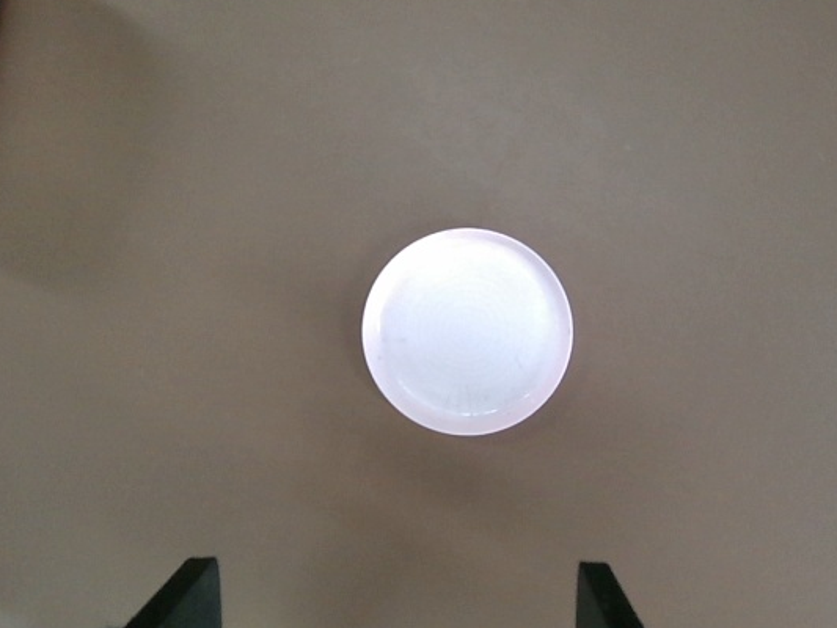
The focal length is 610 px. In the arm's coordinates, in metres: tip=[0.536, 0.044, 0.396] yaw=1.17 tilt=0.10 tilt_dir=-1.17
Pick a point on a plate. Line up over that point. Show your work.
Plate: at (467, 328)
Going straight down, the gripper lands at: (459, 339)
Gap right in the picture: about 0.007 m
Gap up in the picture: about 0.009 m
Picture right, in the arm's axes = (cos(yaw), sin(yaw)) = (cos(1.17), sin(1.17)) = (0.390, 0.921)
Picture up, in the arm's axes = (-sin(yaw), cos(yaw)) = (-0.921, 0.390)
Move = gap right * picture right + gap up * picture up = 0.007 * (0.390, 0.921) + 0.009 * (-0.921, 0.390) = (-0.006, 0.010) m
Target = tip + move = (0.536, 0.044) + (-0.006, 0.010) = (0.530, 0.054) m
Distance to move = sqrt((-0.006)^2 + 0.010^2) = 0.012 m
Lined up to begin with (within 0.02 m)? 0.012 < 0.02, so yes
